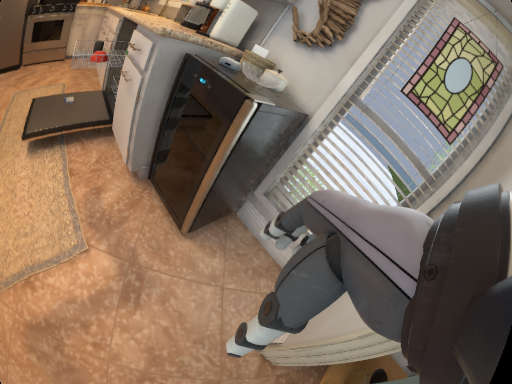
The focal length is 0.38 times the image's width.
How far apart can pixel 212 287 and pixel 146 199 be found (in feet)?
2.112

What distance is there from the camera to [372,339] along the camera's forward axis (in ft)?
1.251

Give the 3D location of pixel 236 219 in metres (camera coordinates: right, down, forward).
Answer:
(-0.136, 0.192, 1.325)

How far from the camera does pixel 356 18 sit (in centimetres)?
57.1

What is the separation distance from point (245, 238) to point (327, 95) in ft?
3.244

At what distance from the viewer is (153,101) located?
76.0 cm

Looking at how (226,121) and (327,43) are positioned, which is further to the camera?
(327,43)

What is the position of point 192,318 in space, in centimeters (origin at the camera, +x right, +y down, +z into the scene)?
(-30.2, 60.2, 74.3)

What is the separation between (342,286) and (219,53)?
104.6 cm

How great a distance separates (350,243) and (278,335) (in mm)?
69

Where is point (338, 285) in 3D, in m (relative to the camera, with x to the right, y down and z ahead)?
(0.033, 0.037, 0.065)

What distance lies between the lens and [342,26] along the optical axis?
630mm

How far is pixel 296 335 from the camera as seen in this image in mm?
706

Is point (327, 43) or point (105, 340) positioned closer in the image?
point (105, 340)

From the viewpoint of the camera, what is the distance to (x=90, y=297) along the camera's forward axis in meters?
0.529

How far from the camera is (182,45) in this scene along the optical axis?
619 millimetres

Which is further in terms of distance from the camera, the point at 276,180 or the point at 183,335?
the point at 276,180

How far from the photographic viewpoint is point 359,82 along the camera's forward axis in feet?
2.419

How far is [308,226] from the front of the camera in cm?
10.6

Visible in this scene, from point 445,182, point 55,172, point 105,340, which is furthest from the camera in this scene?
point 55,172

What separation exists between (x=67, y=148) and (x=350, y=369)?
88.16 inches

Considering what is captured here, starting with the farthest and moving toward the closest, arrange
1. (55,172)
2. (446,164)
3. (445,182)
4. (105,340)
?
1. (55,172)
2. (446,164)
3. (445,182)
4. (105,340)

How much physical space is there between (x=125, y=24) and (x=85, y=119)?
2.837 ft
